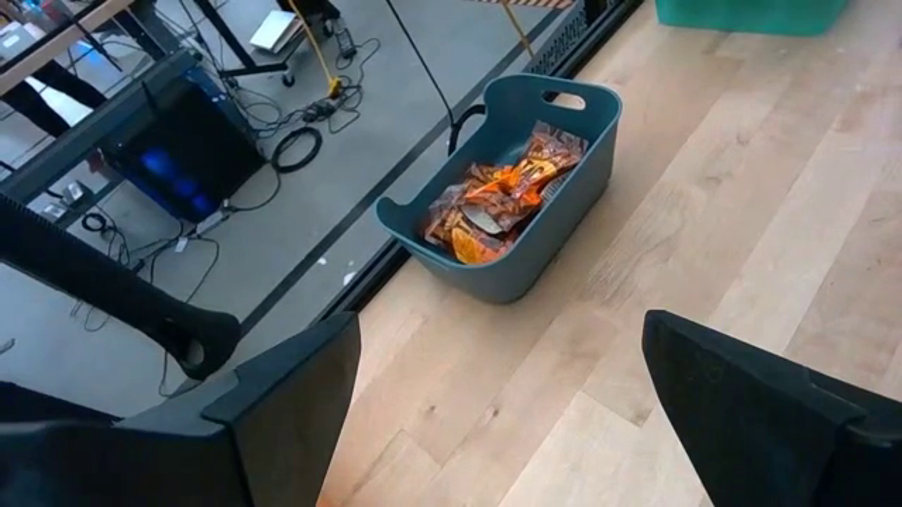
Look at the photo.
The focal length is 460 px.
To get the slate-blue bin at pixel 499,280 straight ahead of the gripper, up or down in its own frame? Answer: down
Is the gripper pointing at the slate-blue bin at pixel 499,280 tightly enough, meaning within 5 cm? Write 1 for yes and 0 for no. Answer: 0
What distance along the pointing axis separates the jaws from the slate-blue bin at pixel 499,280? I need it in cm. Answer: roughly 22.3 cm
